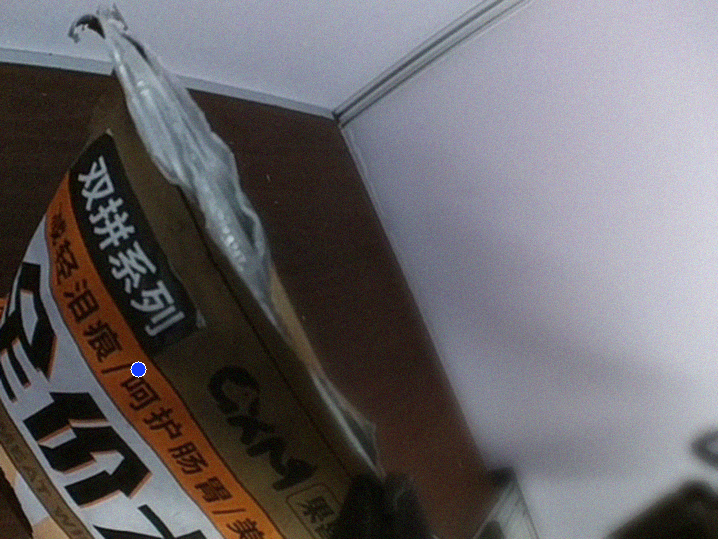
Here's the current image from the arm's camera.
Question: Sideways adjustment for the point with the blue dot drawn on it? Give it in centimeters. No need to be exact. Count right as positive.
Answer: -6

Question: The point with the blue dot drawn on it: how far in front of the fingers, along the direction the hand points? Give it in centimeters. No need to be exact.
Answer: 2

